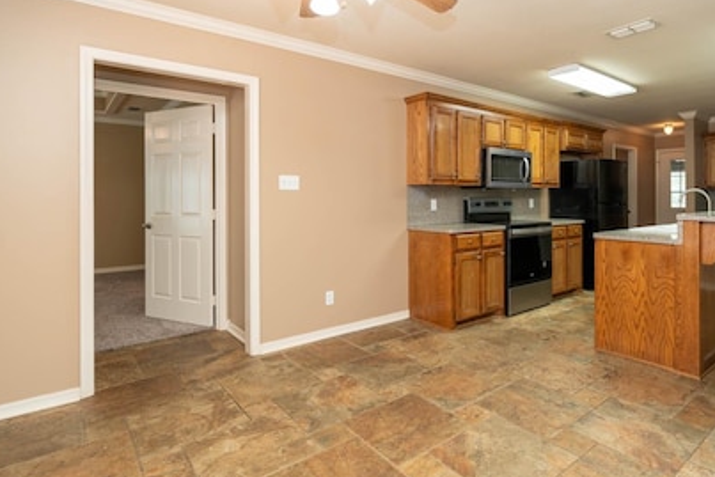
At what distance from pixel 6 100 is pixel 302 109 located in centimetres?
192

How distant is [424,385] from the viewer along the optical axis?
2781 millimetres

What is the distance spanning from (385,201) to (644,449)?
2.57m

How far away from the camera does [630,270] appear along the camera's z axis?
3.19 m

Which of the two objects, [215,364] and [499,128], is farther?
[499,128]

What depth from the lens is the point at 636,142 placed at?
23.9 ft

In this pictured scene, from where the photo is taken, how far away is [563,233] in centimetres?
495

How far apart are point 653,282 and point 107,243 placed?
7.39 m

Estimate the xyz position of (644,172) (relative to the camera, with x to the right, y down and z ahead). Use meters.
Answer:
(5.28, -1.26, 7.53)

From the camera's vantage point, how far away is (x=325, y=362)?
3.15 m

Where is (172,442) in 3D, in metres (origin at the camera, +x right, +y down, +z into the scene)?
(-0.95, 1.02, 2.17)

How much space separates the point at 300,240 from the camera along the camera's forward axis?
343cm

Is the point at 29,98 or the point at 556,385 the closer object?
the point at 29,98

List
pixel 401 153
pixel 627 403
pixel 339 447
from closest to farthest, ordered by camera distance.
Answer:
pixel 339 447
pixel 627 403
pixel 401 153

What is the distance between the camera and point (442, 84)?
4.32 metres

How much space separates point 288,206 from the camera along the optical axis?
10.9ft

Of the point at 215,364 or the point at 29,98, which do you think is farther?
the point at 215,364

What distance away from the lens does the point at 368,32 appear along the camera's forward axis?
10.0ft

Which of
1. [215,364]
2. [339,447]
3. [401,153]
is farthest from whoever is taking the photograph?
[401,153]

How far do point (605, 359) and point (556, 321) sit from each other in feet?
3.02

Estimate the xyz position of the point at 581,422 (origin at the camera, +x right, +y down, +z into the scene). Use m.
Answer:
(1.21, 0.99, 2.35)

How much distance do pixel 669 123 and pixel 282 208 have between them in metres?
6.90

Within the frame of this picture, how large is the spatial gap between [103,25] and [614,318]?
419 centimetres
